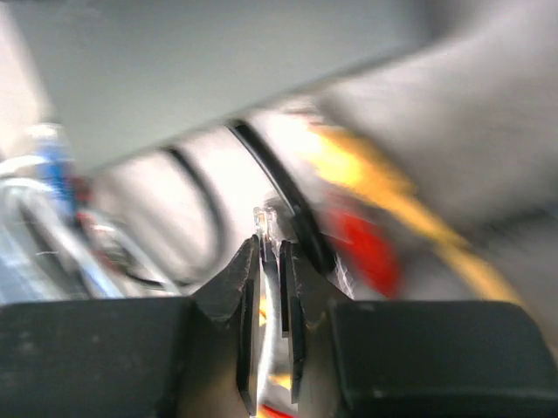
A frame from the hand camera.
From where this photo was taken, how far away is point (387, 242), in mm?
127 mm.
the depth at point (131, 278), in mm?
252 mm.
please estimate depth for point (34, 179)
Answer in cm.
24.0 cm.
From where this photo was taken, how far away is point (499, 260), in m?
0.107 m.
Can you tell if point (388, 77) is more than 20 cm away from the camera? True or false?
False.
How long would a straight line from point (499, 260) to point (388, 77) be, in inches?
2.6 in.
